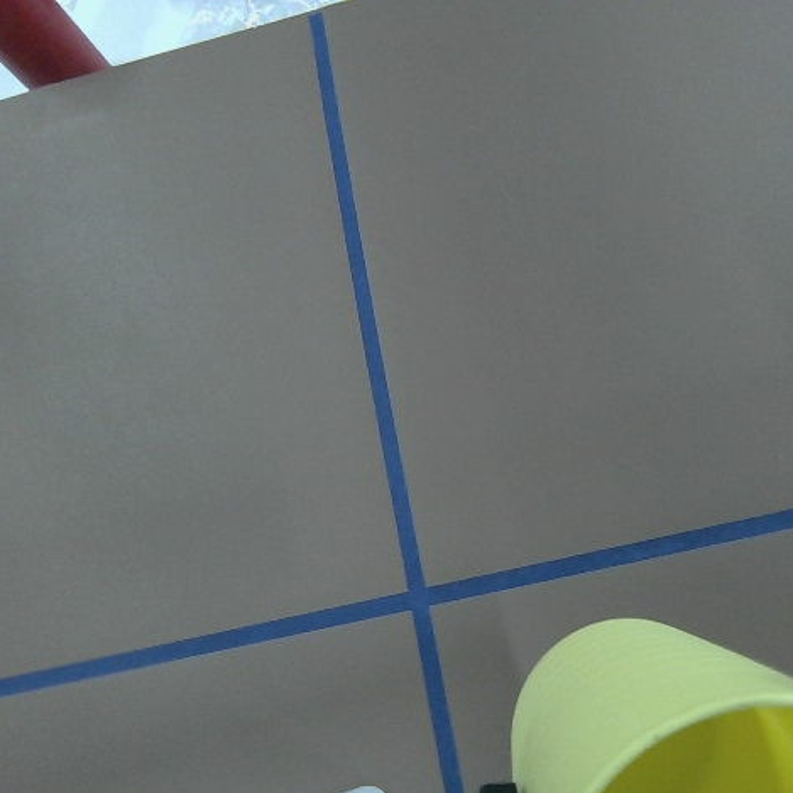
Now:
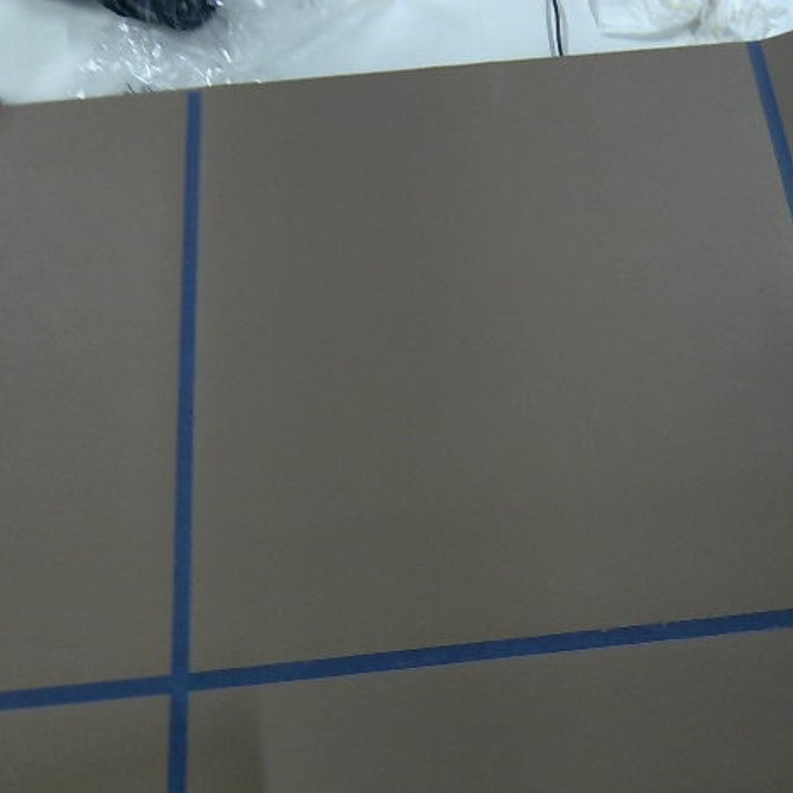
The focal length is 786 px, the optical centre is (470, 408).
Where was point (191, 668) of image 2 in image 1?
[428, 582]
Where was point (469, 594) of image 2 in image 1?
[697, 477]
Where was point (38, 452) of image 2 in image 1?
[234, 396]
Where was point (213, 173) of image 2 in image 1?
[351, 92]
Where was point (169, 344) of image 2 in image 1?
[342, 271]
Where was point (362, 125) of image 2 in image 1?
[495, 16]
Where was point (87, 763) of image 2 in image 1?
[342, 688]
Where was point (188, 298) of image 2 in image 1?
[351, 222]
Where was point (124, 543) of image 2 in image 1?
[336, 473]
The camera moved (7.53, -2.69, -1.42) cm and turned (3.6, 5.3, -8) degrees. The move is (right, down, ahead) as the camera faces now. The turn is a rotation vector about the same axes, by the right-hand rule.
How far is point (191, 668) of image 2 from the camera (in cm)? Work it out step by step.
In image 1: (428, 582)
Lens distortion: small
Without the rotation = (428, 582) rotated by (-3.6, -5.3, 8) degrees = (325, 624)
Disparity in x = 325 - 191 = 134 px
Pixels from centre = 325 - 470 = -145 px
Depth = (focal length * move right - pixels from centre * move ahead) / disparity = (786 * 7.53 - (-145) * (-1.42)) / 134 = (5918.58 - 205.9) / 134 = 5712.68 / 134 = 42.6 cm
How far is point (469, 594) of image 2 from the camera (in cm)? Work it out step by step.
In image 1: (697, 477)
Lens distortion: small
Without the rotation = (697, 477) rotated by (-3.6, -5.3, 8) degrees = (607, 551)
Disparity in x = 607 - 469 = 138 px
Pixels from centre = 607 - 470 = 137 px
Depth = (focal length * move right - pixels from centre * move ahead) / disparity = (786 * 7.53 - 137 * (-1.42)) / 138 = (5918.58 - (-194.54)) / 138 = 6113.12 / 138 = 44.3 cm
